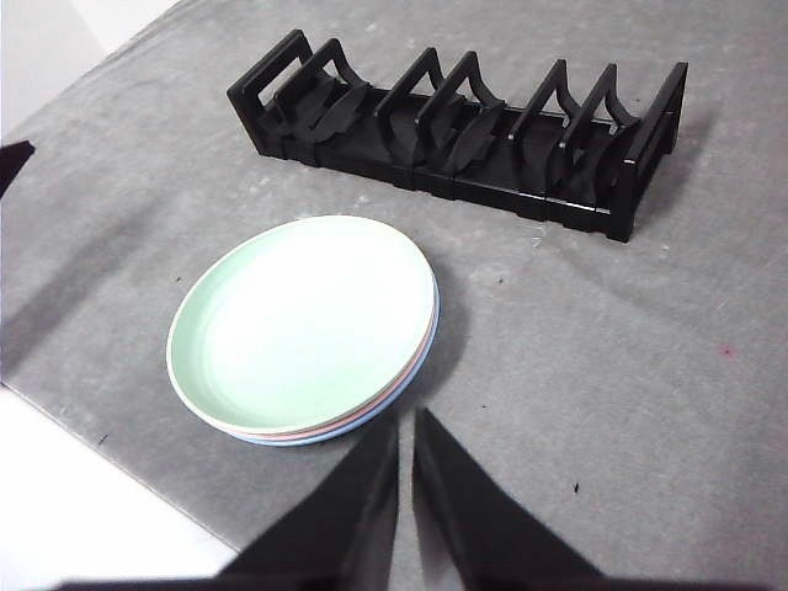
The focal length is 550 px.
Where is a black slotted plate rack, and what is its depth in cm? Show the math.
Pixel: (456, 129)
Edges: (239, 117), (670, 153)
Size in pixels = sqrt((670 - 239)^2 + (153 - 117)^2) = 433 px
Real size: about 41.2 cm
Distance from the camera = focal length * real size / size in pixels = 550 * 41.2 / 433 = 52.3 cm
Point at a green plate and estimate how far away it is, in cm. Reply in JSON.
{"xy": [302, 318], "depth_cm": 44.8}
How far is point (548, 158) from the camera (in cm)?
45.2
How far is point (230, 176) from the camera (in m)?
0.602
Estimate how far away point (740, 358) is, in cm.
35.1
